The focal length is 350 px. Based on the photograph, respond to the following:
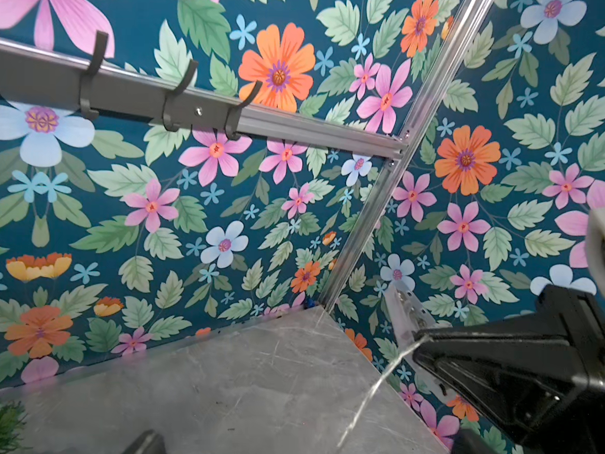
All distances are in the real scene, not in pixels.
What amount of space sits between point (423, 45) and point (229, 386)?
0.64 m

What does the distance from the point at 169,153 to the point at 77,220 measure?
0.13 metres

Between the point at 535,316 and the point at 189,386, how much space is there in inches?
20.60

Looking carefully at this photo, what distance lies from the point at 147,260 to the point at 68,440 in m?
0.23

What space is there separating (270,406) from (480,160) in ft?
1.83

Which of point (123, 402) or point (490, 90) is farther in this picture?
point (490, 90)

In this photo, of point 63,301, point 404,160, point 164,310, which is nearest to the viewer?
point 63,301

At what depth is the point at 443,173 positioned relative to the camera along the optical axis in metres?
0.69

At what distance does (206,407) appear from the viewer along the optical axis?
54.2 centimetres

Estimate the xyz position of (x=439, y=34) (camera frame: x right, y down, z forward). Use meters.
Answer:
(0.241, -0.313, 0.621)

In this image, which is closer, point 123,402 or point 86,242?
point 86,242

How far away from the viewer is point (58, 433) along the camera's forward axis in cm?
44.2

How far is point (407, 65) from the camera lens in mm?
614

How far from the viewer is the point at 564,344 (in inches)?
6.91

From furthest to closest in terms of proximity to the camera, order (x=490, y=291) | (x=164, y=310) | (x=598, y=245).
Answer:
(x=490, y=291) > (x=164, y=310) > (x=598, y=245)

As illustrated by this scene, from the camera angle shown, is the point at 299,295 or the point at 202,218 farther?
the point at 299,295

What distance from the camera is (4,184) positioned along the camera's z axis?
1.189 ft

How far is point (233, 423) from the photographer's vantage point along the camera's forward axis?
0.54 m

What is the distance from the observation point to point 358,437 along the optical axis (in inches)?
23.48

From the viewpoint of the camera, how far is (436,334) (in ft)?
0.64

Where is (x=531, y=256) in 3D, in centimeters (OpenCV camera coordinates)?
(39.6, 4.9, 58.4)

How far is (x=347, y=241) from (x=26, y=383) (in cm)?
62.9

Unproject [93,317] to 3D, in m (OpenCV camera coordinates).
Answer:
(-0.302, 0.125, 0.508)
